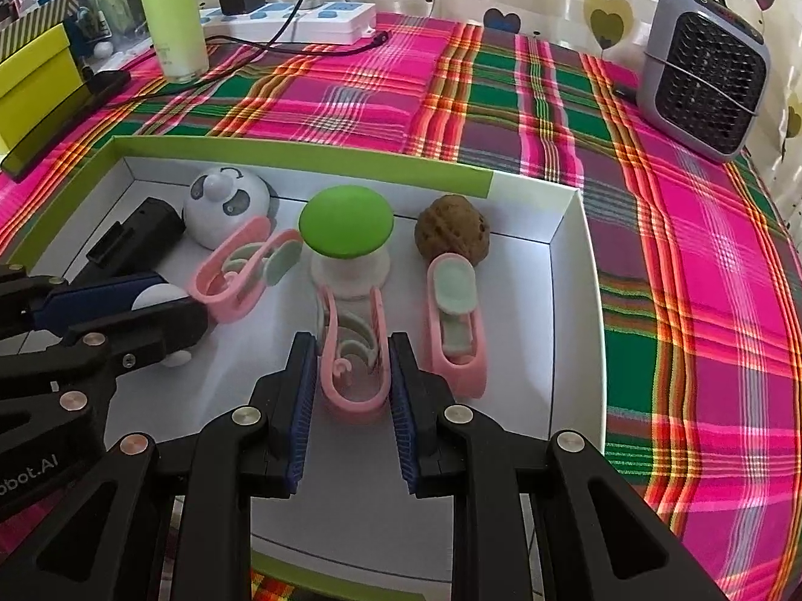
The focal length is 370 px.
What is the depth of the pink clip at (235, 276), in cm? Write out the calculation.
Physical span ≈ 3.9 cm
Endpoints: (207, 307), (276, 234)
Span in pixels = √((276 − 207)² + (307 − 234)²) = 100 px
Distance = focal length × physical span ÷ span in pixels = 370 × 3.9 ÷ 100 = 14.4 cm
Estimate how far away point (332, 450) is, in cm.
10.9
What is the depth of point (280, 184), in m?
0.170
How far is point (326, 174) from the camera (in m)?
0.159
